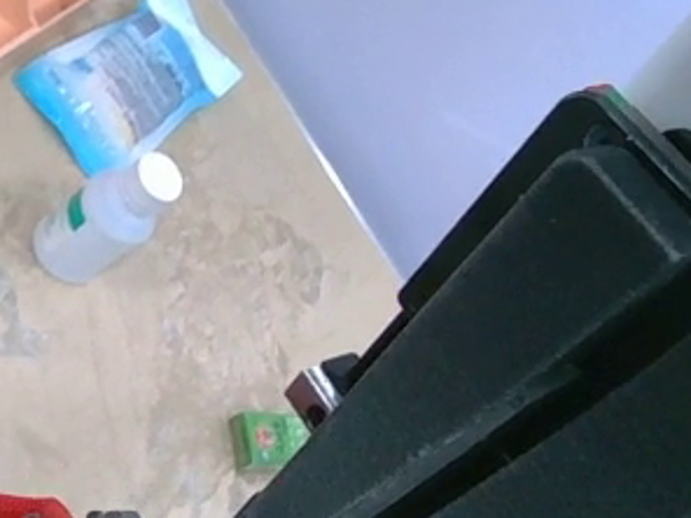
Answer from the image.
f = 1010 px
Which sits closer to the camera, the surface at column 218, row 169 or the surface at column 120, row 346, in this frame? Answer: surface at column 120, row 346
Checking: how far is the surface at column 276, row 171 from my camera right now? Give it in mm. A rough figure will do. Digits only. Answer: 782
What distance is the surface at column 414, row 229 from the camera at? Give it in mm. A rough figure will do. Digits only. Answer: 876
Of the surface at column 461, row 505 and the surface at column 171, row 302, which lies nearer to the camera? Answer: surface at column 461, row 505
